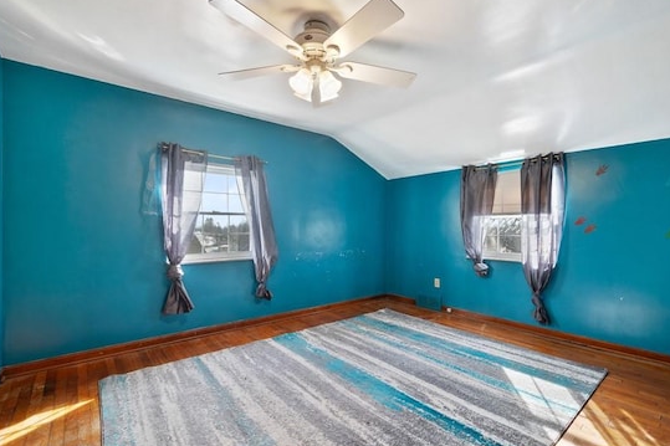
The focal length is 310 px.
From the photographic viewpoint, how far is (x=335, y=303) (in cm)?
449

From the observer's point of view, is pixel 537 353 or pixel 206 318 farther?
pixel 206 318

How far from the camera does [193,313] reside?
10.8 feet

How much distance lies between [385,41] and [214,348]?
2.98 meters

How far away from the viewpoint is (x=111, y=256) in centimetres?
290

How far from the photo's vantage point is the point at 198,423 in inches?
73.3

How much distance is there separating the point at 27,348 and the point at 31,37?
7.58 feet

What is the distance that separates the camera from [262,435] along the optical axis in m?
1.74

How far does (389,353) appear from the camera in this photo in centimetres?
283

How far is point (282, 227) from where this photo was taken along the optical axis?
3.98m

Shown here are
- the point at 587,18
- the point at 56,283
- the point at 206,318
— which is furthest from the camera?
the point at 206,318

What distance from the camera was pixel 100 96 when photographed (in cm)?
287

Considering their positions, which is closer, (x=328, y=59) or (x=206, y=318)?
(x=328, y=59)

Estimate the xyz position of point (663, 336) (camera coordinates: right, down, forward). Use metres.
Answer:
(2.89, 0.99, 2.63)

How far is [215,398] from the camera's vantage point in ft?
6.97

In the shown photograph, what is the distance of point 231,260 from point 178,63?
1.97m

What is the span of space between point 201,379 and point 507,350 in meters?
2.68

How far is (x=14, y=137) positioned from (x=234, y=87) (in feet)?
5.64

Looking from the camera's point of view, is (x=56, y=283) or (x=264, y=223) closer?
(x=56, y=283)

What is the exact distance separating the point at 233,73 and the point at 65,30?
1119 mm

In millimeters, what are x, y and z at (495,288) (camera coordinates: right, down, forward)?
(1995, 817, 3798)

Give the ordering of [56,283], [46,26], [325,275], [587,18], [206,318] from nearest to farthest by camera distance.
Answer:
1. [587,18]
2. [46,26]
3. [56,283]
4. [206,318]
5. [325,275]

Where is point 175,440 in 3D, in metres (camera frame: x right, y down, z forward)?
(-0.86, 1.18, 1.71)
